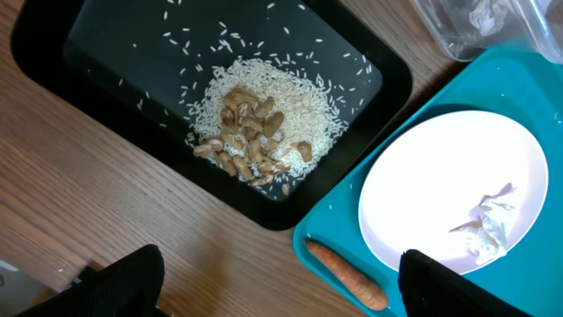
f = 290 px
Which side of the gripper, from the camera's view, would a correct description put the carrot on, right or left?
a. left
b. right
b
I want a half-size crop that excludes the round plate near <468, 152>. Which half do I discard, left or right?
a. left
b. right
b
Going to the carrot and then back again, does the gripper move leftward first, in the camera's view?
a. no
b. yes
a
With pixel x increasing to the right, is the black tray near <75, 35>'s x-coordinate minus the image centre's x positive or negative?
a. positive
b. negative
b
